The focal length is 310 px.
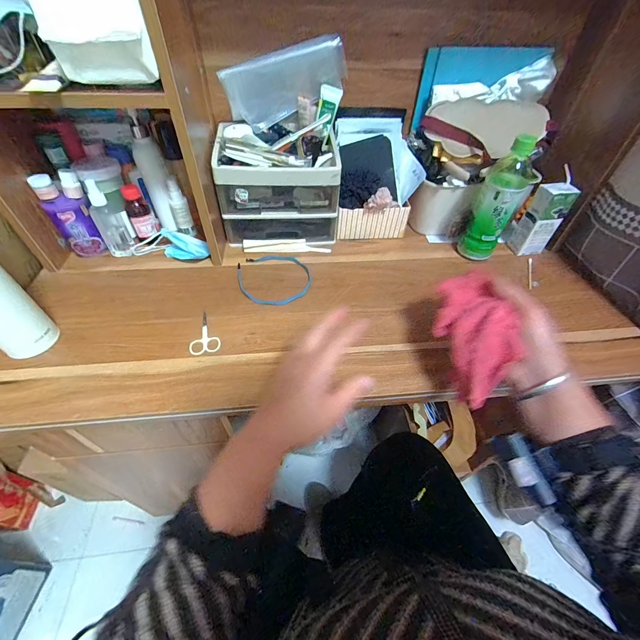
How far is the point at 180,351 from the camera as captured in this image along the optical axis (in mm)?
445

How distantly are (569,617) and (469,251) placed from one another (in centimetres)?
53.0

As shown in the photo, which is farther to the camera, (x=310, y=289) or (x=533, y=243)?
(x=533, y=243)

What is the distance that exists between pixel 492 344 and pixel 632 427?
0.410 meters

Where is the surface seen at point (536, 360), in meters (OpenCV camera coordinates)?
(0.228, 0.043, 0.328)

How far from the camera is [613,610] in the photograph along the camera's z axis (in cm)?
29.5

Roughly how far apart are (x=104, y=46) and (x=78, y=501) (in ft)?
3.705

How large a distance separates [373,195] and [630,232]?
1.368ft

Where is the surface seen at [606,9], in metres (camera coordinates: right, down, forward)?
(0.456, -0.493, 0.495)

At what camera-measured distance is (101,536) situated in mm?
897

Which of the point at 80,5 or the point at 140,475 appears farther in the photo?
the point at 140,475

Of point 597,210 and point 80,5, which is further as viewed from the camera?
point 597,210

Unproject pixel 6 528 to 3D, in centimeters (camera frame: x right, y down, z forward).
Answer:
(-85.5, 56.9, 84.8)

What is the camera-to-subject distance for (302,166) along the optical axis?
529 millimetres

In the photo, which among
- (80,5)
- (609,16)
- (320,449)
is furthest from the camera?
(320,449)

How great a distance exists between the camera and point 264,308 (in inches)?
19.89

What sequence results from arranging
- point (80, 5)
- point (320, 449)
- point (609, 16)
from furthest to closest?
point (320, 449) → point (609, 16) → point (80, 5)

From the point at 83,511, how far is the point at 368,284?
3.472 ft

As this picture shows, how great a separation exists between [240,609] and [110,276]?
20.48 inches

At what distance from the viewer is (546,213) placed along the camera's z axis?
0.562 m

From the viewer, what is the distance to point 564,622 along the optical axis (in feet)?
0.687

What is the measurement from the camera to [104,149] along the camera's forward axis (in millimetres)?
567

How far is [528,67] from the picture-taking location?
0.549 m
